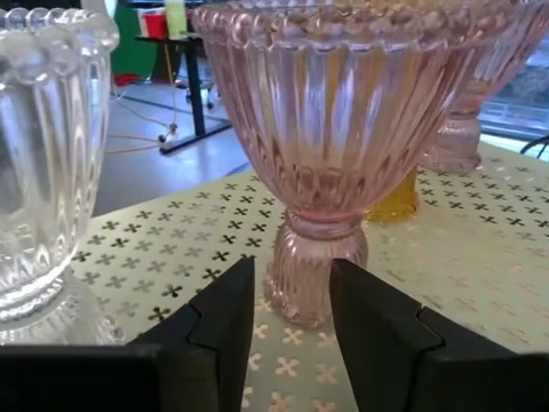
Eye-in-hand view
Q1. How far must the jaws travel forward to reach the level of the pale green rack at (528, 263)? I need it in inches. Just the number.
A1. 1.1

Q2. Quick one: lateral offset from the jaws to the pale green rack at (528, 263)? I need it in inches. Just the number. Count left as positive.
A2. -3.7

Q3. What lateral correction lines the TCP up with the stemmed pink holder at (347, 136)? I need it in inches. Just the number. Positive means left.
A3. -0.3

